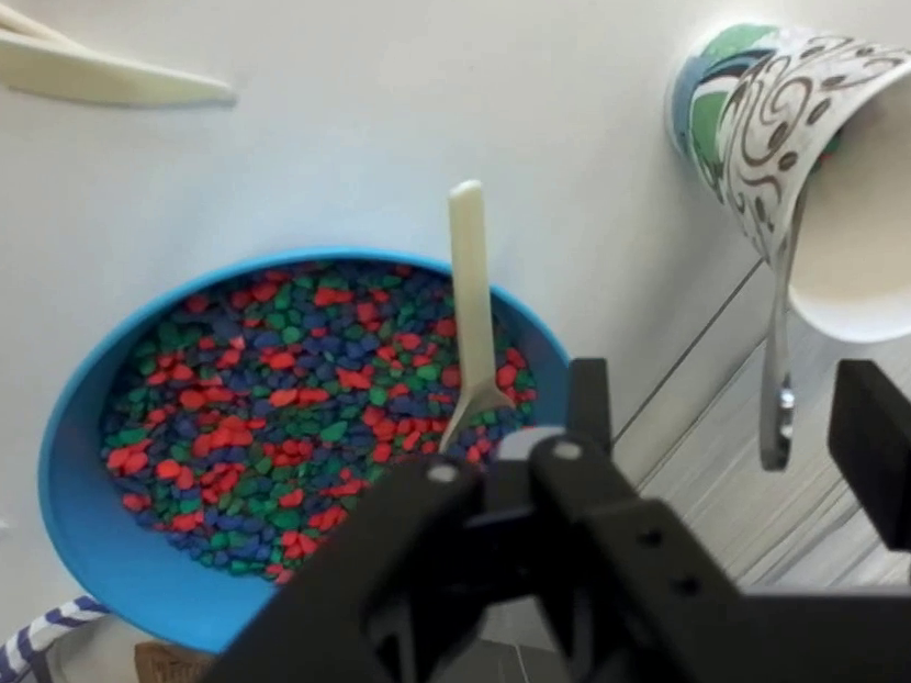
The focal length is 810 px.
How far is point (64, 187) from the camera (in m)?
0.257
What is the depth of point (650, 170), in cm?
32.0
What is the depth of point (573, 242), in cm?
32.6
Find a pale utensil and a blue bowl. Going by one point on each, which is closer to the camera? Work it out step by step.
Pale utensil: at (38, 66), depth ≈ 23.6 cm
Blue bowl: at (170, 596), depth ≈ 28.8 cm
Compare the depths: 23.6 < 28.8
Closer to the camera: pale utensil
